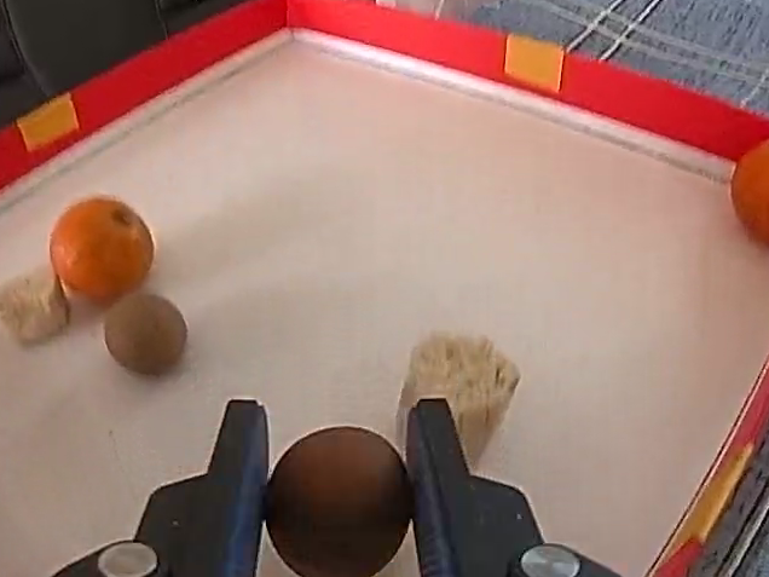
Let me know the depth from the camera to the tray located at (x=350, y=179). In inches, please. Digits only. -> 10.2
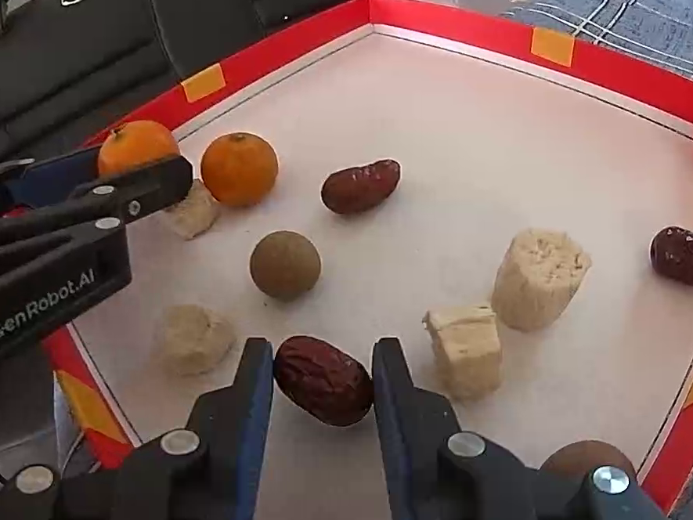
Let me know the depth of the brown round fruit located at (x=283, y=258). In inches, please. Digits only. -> 5.9
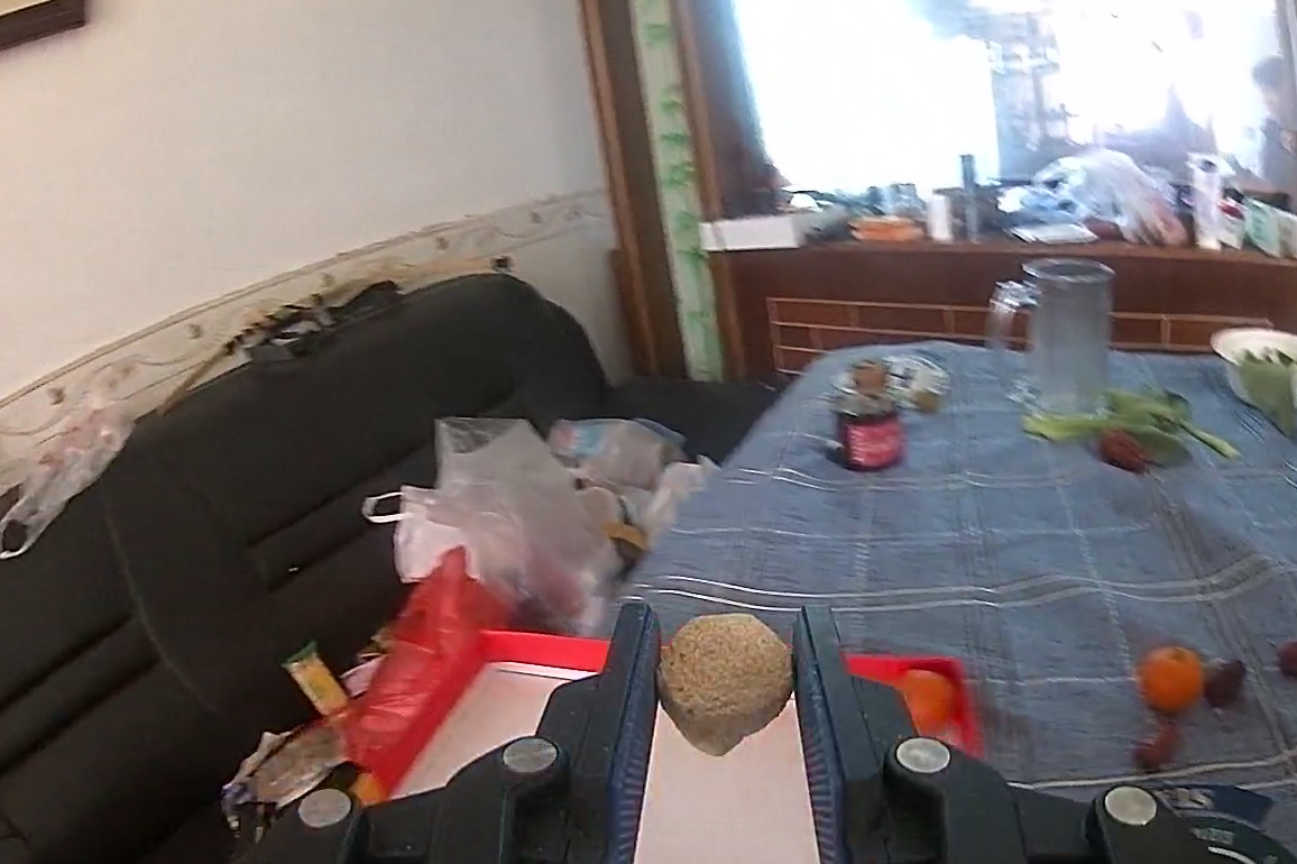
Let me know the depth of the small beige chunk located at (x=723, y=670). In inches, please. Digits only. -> 4.4
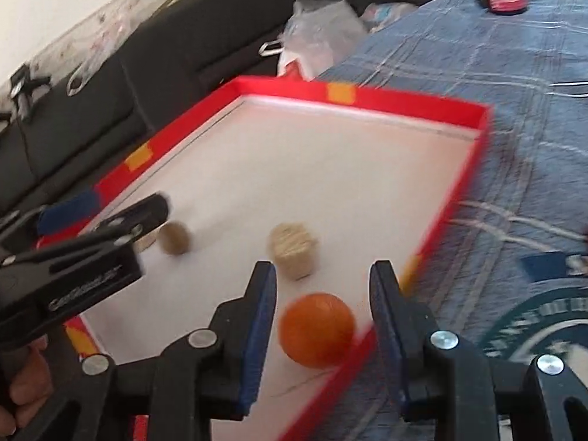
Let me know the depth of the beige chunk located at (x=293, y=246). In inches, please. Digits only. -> 6.8
